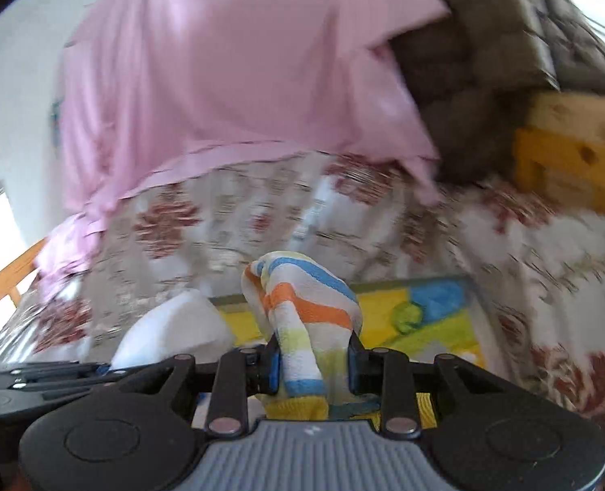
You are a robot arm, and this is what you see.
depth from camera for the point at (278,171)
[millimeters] 532 mm
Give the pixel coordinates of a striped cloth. (306,308)
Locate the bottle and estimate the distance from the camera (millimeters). Not found
